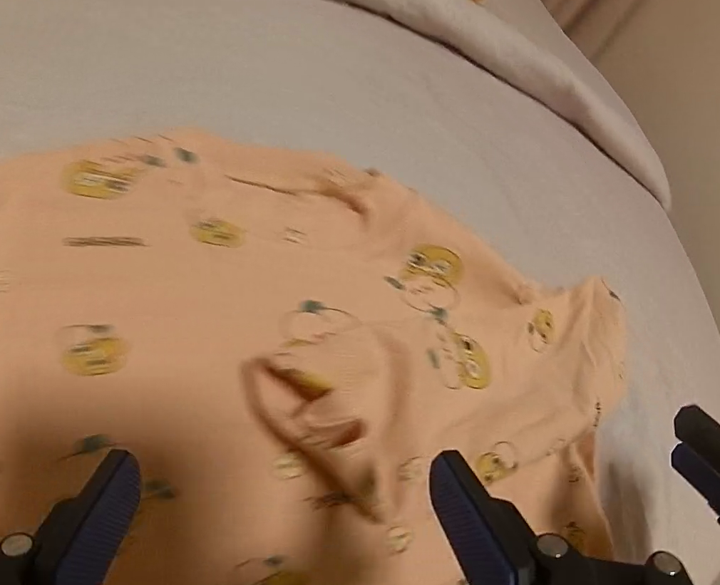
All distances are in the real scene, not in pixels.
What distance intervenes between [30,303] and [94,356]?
0.120 ft

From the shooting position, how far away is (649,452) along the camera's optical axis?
0.964 feet

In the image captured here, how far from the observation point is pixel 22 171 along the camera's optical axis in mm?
161

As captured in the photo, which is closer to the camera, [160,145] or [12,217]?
[12,217]

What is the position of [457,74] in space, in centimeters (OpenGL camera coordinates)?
(12.7, 26.8, -48.4)

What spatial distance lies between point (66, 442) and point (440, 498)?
12.2 centimetres

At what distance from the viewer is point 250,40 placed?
0.321m

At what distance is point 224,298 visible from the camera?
0.588 ft

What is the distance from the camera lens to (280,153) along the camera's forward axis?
0.788 feet

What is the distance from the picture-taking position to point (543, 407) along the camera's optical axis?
234 mm

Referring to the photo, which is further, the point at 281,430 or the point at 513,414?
the point at 513,414

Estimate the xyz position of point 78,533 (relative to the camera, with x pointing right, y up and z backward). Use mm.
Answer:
(-53, -45, -61)

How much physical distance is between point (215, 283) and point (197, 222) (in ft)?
0.113

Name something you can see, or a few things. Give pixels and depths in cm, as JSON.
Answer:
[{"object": "lilac bed sheet", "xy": [217, 61], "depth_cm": 28.2}, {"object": "raised wrinkle", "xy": [326, 424], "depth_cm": 17.0}]

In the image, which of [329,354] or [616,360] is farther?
[616,360]

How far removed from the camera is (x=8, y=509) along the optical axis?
0.308 ft

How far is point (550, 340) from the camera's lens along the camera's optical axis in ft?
0.848

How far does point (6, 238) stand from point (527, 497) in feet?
0.926
